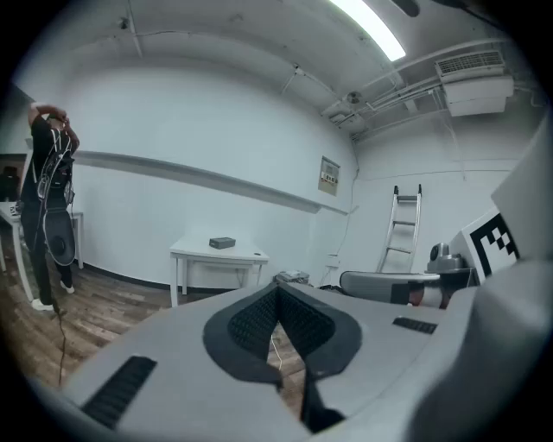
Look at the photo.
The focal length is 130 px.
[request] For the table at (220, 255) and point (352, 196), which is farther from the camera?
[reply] Point (352, 196) is deeper.
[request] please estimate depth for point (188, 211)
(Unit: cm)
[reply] Maybe 137.6 centimetres.
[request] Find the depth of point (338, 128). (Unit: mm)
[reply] Depth: 2108 millimetres.
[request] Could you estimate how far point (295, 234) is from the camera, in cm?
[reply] Looks like 204.0 centimetres.
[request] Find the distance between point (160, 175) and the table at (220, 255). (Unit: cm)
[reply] About 125.9 centimetres, straight-line.
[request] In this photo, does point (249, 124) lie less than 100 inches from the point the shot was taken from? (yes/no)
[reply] Yes.
